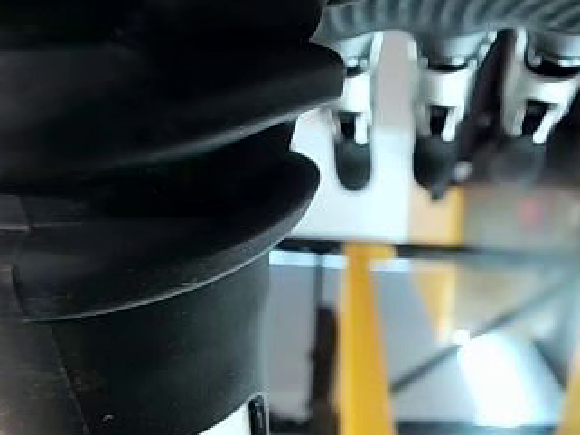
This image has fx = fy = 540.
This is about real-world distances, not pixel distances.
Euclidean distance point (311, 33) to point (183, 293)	0.038 m
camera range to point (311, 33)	0.070 m
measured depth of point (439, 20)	0.105 m
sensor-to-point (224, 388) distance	0.086 m
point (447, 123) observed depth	0.176 m
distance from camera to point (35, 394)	0.077 m
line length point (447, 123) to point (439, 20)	0.075 m
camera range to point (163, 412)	0.081 m
